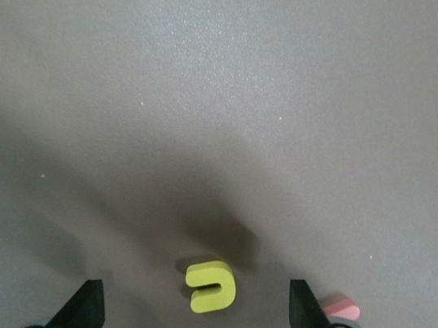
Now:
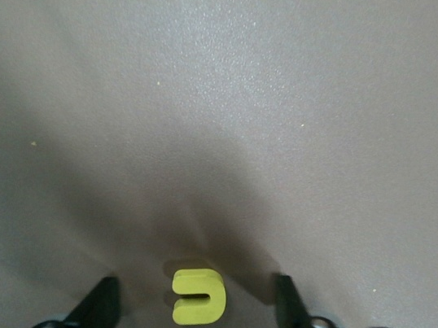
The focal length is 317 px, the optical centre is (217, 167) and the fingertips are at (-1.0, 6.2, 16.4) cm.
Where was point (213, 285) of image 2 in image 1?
[222, 275]
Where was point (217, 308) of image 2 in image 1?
[229, 295]
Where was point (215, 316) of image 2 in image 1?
[228, 301]
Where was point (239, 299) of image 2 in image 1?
[249, 283]
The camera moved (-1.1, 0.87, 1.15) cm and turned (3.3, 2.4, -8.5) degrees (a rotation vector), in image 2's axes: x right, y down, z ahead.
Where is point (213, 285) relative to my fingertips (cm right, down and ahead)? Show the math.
Match in image 1: (222, 275)
Lens distortion: small
With the camera's turn undone = (222, 275) rotated by (-3.3, -2.4, 8.5) degrees = (191, 294)
Disparity in x = 191 - 213 = -22 px
Pixels from centre = 191 - 217 = -26 px
Depth = (focal length × move right - pixels from centre × move ahead) / disparity = (317 × (-1.1) - (-26) × 1.15) / (-22) = (-348.7 - (-29.9)) / (-22) = -318.8 / (-22) = 14.5 cm
Right of the camera = (x - centre x) × depth / focal length = (213 - 217) × 14.5 / 317 = -0.2 cm
Down from the camera = (y - centre y) × depth / focal length = (285 - 167) × 14.5 / 317 = 5.4 cm
From the fingertips = (right, down, depth) - fingertips = (-0.2, 5.4, 14.5) - (-1.0, 6.2, 16.4) = (0.8, -0.8, -1.9) cm
Would closing now pinch that exact spot? yes
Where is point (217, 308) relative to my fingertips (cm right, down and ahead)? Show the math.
Match in image 1: (229, 295)
Lens distortion: small
With the camera's turn undone = (229, 295) rotated by (-3.3, -2.4, 8.5) degrees = (195, 316)
Disparity in x = 195 - 217 = -22 px
Pixels from centre = 195 - 217 = -22 px
Depth = (focal length × move right - pixels from centre × move ahead) / disparity = (317 × (-1.1) - (-22) × 1.15) / (-22) = (-348.7 - (-25.3)) / (-22) = -323.4 / (-22) = 14.7 cm
Right of the camera = (x - centre x) × depth / focal length = (217 - 217) × 14.7 / 317 = 0.0 cm
Down from the camera = (y - centre y) × depth / focal length = (308 - 167) × 14.7 / 317 = 6.5 cm
From the fingertips = (right, down, depth) - fingertips = (0.0, 6.5, 14.7) - (-1.0, 6.2, 16.4) = (1.0, 0.3, -1.7) cm
Would closing now pinch that exact spot? yes
